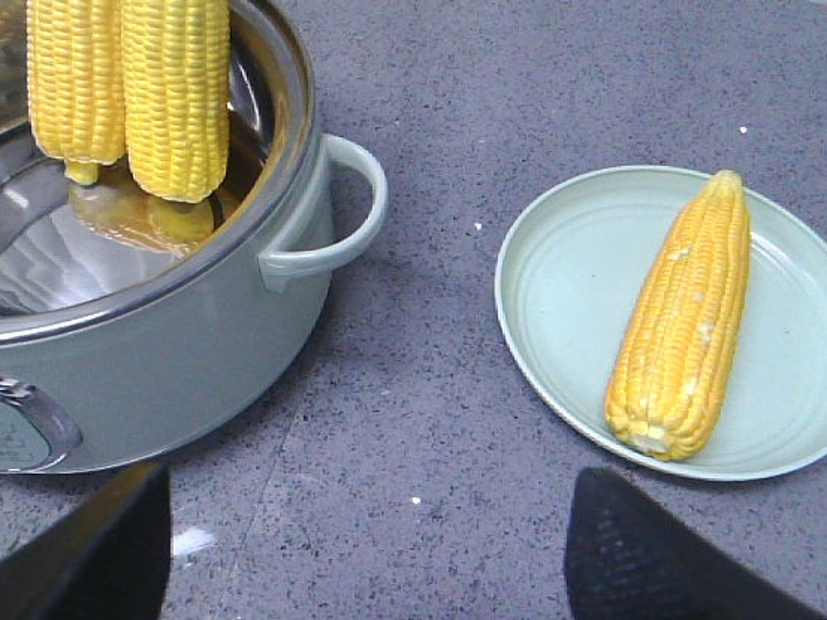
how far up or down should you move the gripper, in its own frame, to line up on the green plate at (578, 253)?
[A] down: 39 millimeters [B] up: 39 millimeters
[A] down: 39 millimeters
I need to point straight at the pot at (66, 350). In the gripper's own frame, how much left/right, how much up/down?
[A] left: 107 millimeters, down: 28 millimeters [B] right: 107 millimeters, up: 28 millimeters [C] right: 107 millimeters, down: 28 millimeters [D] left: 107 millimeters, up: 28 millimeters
[A] left: 107 millimeters, down: 28 millimeters
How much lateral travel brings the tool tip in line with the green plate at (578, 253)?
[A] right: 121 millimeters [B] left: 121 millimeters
[A] right: 121 millimeters
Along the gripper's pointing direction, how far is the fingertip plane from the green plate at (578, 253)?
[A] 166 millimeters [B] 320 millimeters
[B] 320 millimeters
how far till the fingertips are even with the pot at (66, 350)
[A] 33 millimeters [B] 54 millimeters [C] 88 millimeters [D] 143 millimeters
[D] 143 millimeters
